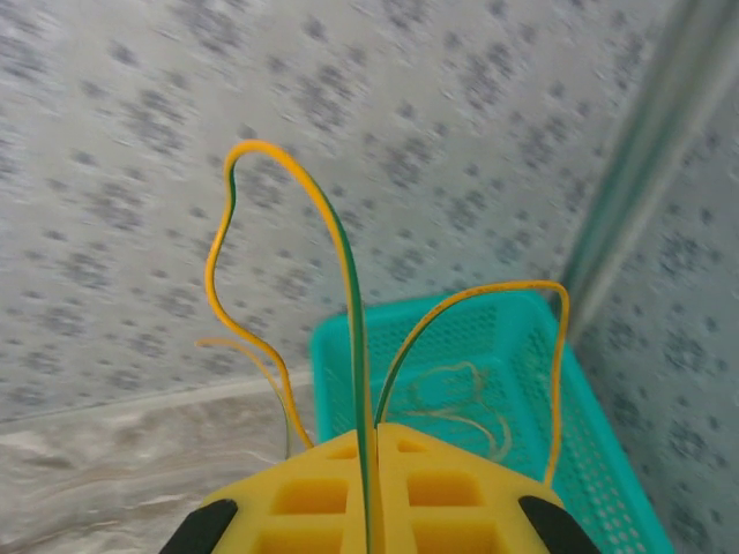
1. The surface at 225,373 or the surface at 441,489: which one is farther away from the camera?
The surface at 225,373 is the farther one.
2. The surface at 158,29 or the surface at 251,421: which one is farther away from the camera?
The surface at 251,421 is the farther one.
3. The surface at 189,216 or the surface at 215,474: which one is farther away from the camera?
The surface at 215,474 is the farther one.
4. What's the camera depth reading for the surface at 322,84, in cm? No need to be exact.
The surface at 322,84 sits about 30 cm away.
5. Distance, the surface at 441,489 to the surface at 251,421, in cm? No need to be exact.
approx 51 cm
